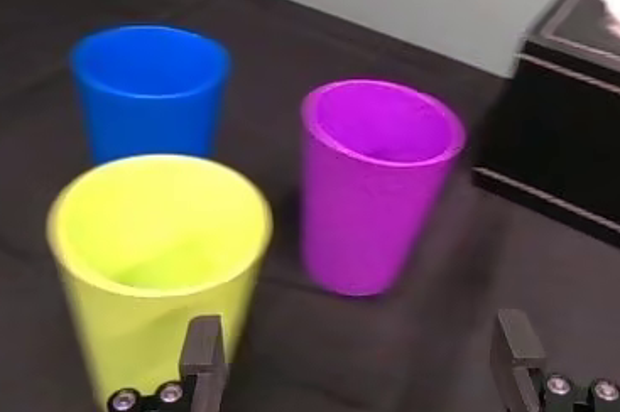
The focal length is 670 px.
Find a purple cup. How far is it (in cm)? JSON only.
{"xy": [377, 179], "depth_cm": 24.9}
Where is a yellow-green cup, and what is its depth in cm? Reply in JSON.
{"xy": [159, 262], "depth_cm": 24.4}
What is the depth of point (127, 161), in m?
0.221
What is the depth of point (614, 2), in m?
0.356
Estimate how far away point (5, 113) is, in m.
0.374
